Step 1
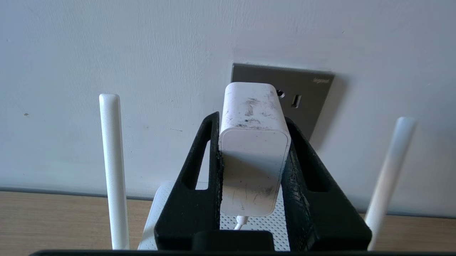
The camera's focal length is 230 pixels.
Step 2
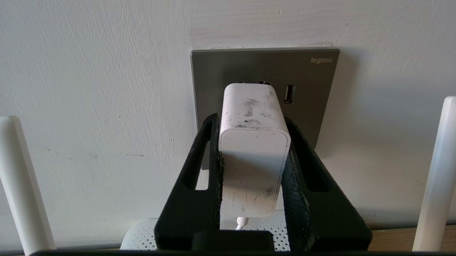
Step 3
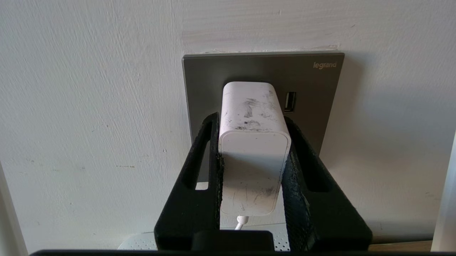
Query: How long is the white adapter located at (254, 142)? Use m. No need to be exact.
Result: Looks like 0.07 metres.
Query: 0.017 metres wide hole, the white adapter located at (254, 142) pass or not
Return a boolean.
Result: False
